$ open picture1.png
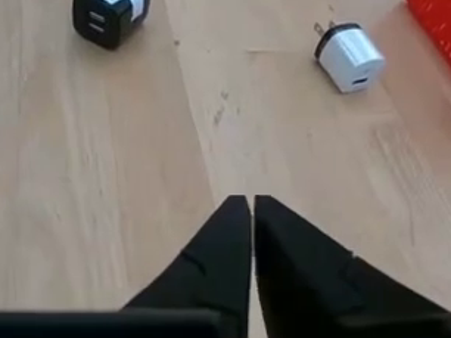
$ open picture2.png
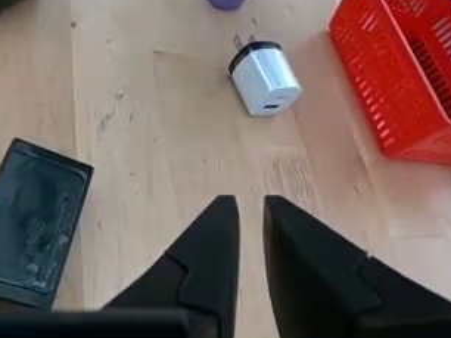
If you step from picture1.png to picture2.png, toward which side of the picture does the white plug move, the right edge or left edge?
Left edge.
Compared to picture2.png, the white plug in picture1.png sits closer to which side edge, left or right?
Right.
